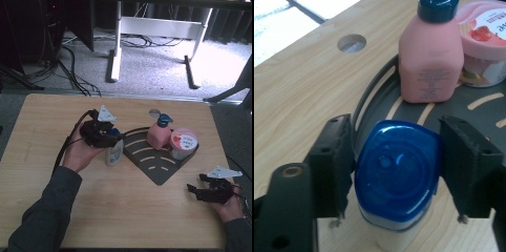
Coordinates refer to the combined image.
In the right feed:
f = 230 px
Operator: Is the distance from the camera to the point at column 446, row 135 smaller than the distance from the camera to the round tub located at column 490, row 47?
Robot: Yes
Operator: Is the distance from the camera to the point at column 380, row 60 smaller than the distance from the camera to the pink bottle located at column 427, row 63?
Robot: No
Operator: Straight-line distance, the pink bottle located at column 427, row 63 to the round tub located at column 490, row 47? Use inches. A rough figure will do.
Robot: 3 in
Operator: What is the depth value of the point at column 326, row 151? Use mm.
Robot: 79 mm
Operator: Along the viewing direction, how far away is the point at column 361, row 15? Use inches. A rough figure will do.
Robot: 17 in
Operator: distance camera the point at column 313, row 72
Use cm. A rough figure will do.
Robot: 35 cm
